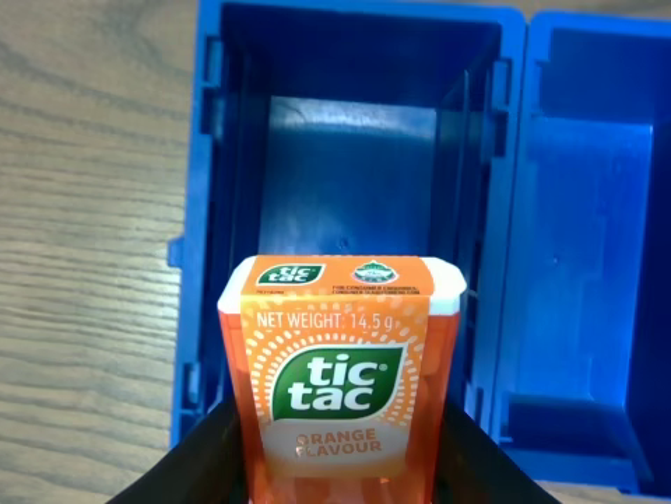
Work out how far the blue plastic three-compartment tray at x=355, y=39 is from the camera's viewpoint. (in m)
0.150 m

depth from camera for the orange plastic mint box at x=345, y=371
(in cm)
7.5 cm

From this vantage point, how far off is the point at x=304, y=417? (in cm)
7.8 cm

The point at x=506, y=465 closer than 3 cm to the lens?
No

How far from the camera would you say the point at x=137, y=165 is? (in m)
0.222 m

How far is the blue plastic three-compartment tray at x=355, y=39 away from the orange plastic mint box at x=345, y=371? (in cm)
11.8 cm

